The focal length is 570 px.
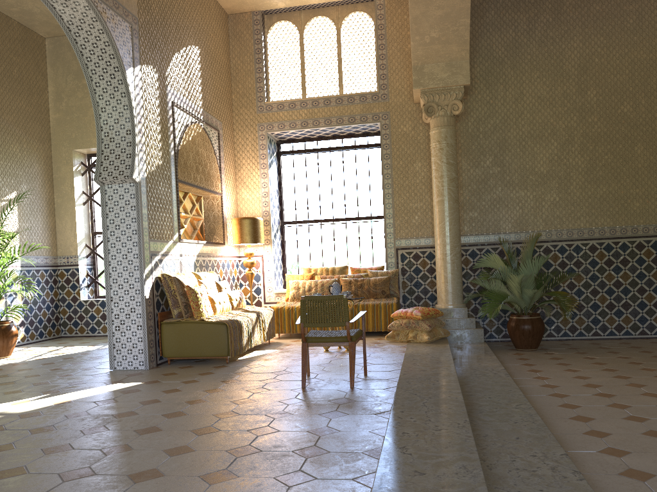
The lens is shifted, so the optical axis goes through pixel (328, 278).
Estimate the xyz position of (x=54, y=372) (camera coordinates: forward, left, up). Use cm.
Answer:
(959, 463, -160)

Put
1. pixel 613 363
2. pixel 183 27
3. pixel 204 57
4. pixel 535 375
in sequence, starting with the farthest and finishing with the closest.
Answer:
pixel 204 57 > pixel 183 27 > pixel 613 363 > pixel 535 375

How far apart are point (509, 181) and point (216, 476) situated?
10.8m

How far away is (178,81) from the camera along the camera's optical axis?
11120 millimetres

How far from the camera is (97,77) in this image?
9.14 m

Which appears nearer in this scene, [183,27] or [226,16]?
[183,27]

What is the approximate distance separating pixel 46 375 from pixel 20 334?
512 cm

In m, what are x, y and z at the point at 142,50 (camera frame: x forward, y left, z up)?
(9.71, 3.17, 3.89)

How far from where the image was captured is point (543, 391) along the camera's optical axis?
822 centimetres

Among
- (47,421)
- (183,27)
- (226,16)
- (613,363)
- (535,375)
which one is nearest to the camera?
(47,421)

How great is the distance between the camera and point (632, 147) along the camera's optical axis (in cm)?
1267

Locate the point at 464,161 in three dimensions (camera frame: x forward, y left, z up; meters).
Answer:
(13.29, -3.19, 2.73)

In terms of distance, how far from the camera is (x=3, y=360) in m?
11.3

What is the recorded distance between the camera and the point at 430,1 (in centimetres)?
1134

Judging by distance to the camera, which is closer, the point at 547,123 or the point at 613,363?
the point at 613,363

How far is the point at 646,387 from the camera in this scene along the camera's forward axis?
8.13 metres

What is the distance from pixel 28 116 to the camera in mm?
14274

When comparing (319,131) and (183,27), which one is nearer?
(183,27)

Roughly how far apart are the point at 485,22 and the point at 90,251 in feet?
38.4

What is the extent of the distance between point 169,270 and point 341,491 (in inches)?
286

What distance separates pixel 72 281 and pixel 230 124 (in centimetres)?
597

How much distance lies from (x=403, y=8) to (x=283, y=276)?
720 centimetres

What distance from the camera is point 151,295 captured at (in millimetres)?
9638
